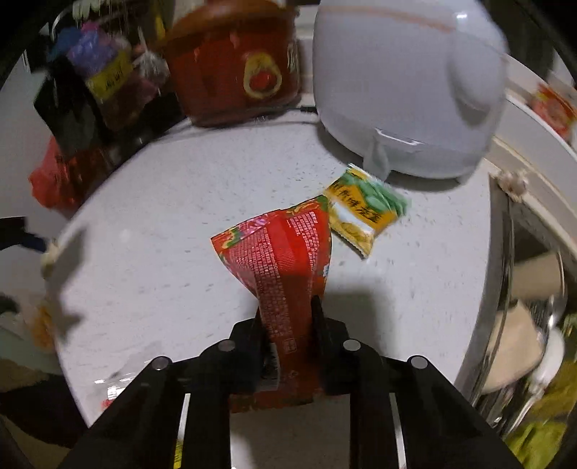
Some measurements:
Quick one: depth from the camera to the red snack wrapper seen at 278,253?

approx. 10.4 centimeters

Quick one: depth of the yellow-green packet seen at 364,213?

approx. 15.4 centimeters

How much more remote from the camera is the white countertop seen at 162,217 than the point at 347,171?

approx. 3.6 centimeters

